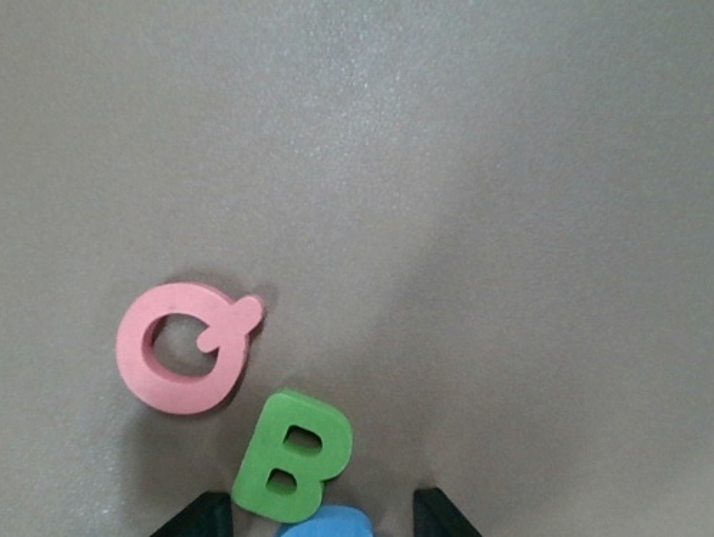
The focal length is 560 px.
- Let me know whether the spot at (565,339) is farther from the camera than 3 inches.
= Yes.
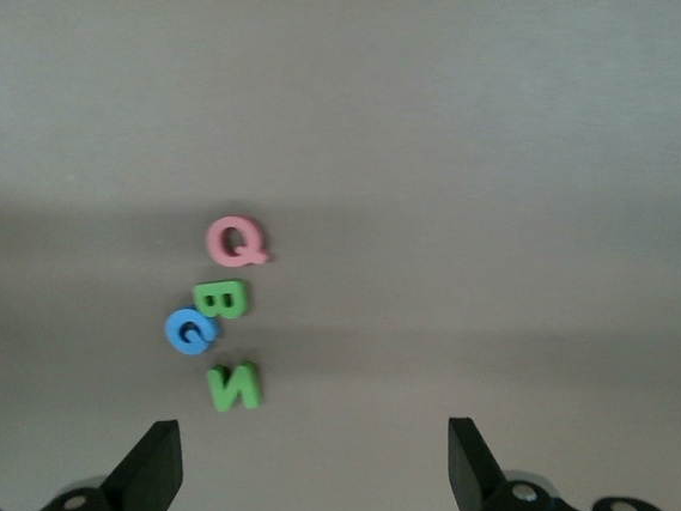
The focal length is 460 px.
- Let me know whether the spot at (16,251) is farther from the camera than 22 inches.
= No.
